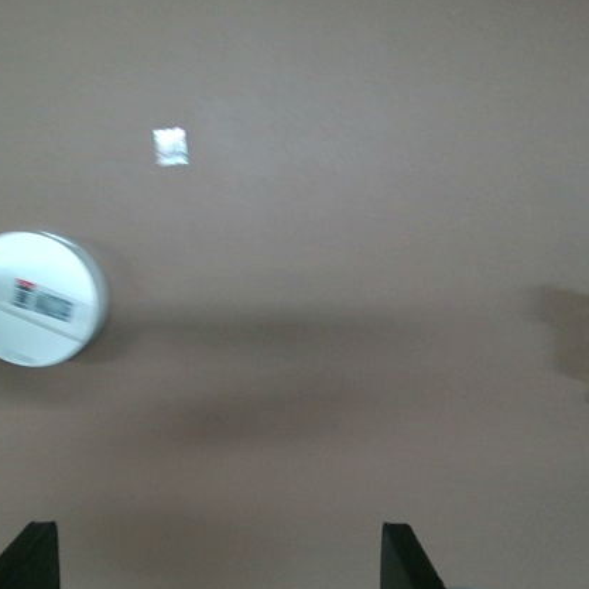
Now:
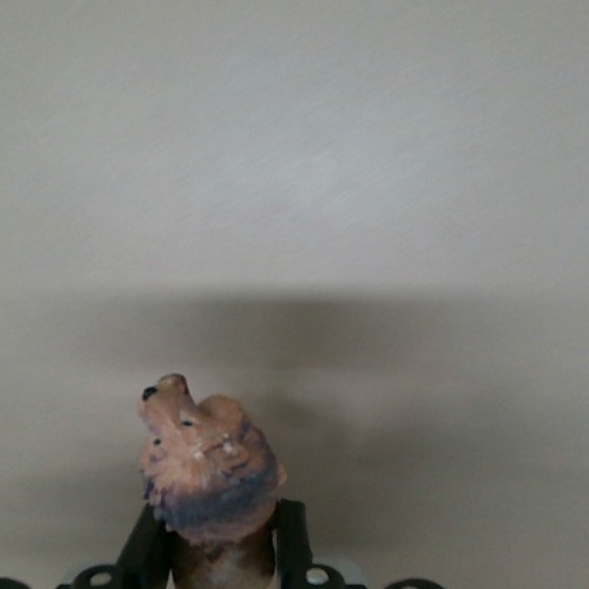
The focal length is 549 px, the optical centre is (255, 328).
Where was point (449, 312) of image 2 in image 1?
[384, 209]
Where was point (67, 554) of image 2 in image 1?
[212, 328]
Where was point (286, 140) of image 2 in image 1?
[314, 134]
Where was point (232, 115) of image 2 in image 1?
[291, 123]
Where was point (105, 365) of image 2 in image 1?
[233, 236]
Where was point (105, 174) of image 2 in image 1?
[235, 149]
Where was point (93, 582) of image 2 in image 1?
on the gripper
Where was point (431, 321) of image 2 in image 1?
[376, 212]
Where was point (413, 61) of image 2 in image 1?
[367, 101]
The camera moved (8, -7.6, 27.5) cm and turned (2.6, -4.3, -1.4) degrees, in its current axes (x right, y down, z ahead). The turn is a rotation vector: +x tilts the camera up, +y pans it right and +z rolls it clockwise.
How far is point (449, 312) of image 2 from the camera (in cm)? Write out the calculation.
Match in image 1: (384, 209)
Lens distortion: small
Corrected for the turn = (384, 209) rotated by (-2.6, 4.3, 1.4) degrees = (430, 236)
Parallax in y = 236 - 312 = -76 px
Pixels from centre = 236 - 328 = -92 px
Depth = (focal length · move down - pixels from centre · move ahead) / parallax = (549 · (-7.6) - (-92) · 27.5) / (-76) = (-4172.4 - (-2530)) / (-76) = -1642.4 / (-76) = 21.6 cm
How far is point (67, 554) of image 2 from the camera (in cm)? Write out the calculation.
Match in image 1: (212, 328)
Lens distortion: small
Corrected for the turn = (212, 328) rotated by (-2.6, 4.3, 1.4) degrees = (253, 352)
Parallax in y = 352 - 554 = -202 px
Pixels from centre = 352 - 328 = 24 px
Depth = (focal length · move down - pixels from centre · move ahead) / parallax = (549 · (-7.6) - 24 · 27.5) / (-202) = (-4172.4 - 660) / (-202) = -4832.4 / (-202) = 23.9 cm
